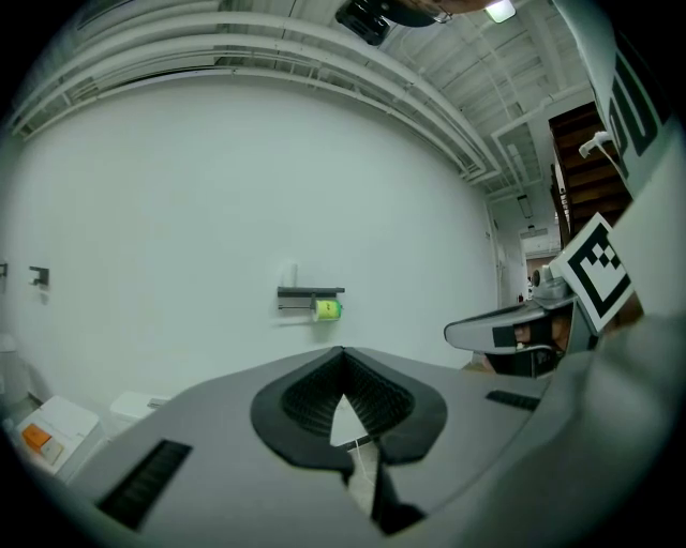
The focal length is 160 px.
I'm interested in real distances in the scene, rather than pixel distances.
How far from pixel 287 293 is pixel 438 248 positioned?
3.938 feet

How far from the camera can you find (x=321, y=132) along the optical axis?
2.709 feet

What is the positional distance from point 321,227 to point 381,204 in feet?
1.47

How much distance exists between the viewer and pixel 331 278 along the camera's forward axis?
2.593ft

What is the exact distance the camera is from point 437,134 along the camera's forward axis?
145.2 centimetres

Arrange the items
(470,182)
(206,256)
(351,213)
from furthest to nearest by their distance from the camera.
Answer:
(470,182) → (351,213) → (206,256)

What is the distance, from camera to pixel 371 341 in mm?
860

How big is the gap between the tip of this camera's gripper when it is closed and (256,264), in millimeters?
658

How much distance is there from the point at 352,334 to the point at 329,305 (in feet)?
0.85

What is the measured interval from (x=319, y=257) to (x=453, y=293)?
4.097 feet

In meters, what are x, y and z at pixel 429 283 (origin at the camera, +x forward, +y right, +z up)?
(1.116, 0.648, -0.081)

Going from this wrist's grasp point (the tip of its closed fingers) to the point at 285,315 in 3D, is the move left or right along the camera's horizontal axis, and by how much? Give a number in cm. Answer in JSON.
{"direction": "left", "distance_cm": 25.9}

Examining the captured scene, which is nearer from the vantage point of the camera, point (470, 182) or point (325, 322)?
point (325, 322)

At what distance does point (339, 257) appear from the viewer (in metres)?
0.81

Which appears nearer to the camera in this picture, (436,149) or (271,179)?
(271,179)

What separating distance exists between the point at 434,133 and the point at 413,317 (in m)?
2.16

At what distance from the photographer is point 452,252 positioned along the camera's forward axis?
1.32 m

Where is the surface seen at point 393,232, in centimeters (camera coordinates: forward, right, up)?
(99.3, 33.1, 25.4)

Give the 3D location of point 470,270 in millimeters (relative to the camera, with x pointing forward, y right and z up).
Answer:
(1475, 1375, 22)

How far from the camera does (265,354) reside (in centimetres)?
62.6

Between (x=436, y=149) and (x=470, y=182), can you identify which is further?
(x=470, y=182)

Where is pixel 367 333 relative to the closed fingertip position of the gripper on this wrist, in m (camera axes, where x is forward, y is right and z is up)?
(0.742, 0.129, -0.285)

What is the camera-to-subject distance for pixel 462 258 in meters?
1.41

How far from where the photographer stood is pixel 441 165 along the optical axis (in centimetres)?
146.2

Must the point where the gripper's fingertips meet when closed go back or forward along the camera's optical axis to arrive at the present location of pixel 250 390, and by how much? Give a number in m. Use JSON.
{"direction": "back", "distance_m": 0.054}

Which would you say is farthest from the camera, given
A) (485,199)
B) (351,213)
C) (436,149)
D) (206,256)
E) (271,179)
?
(485,199)

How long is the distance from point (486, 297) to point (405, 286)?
161.6cm
